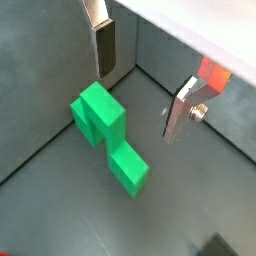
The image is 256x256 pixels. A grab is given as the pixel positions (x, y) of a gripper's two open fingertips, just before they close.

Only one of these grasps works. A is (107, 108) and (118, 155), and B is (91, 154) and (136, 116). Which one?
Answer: B

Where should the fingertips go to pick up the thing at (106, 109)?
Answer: [[97, 150], [126, 111]]

